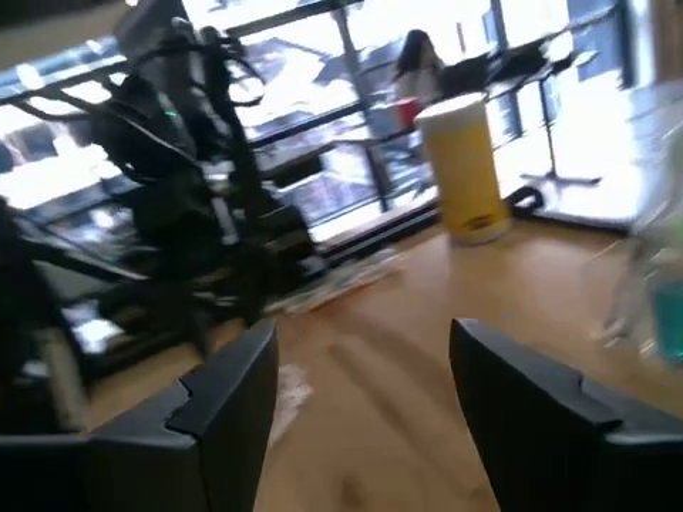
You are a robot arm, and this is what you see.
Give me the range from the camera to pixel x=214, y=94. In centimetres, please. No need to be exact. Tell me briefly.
Its depth is about 64 cm.
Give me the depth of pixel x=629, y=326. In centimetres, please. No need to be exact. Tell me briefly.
About 44 cm.
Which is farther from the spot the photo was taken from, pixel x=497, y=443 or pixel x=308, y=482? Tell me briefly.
That's pixel x=308, y=482.
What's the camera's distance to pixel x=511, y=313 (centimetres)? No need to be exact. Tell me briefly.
It's roughly 54 cm from the lens.
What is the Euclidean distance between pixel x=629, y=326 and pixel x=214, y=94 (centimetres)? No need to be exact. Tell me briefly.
They're about 57 cm apart.
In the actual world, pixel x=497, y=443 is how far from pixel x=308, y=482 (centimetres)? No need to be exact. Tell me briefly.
Roughly 35 cm in a straight line.
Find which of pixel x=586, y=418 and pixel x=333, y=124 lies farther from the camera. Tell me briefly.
Pixel x=333, y=124, I'd say.
